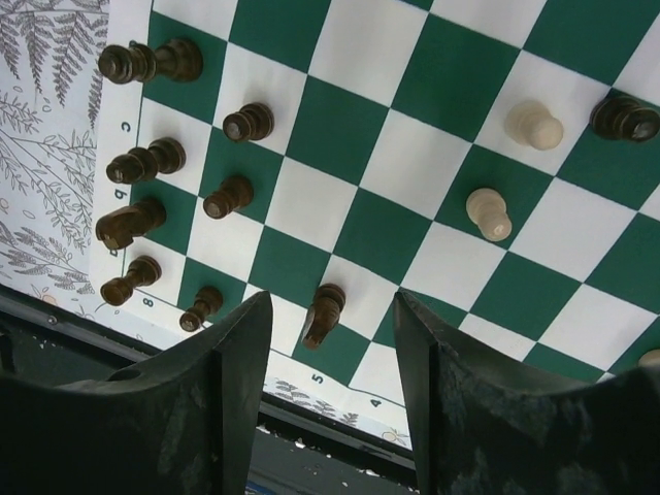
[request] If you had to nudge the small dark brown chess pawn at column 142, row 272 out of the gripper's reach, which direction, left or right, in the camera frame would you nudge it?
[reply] left
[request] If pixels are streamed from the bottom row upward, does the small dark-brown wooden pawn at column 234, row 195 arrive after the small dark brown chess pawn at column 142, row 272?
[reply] yes
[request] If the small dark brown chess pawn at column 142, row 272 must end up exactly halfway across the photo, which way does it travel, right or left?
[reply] right
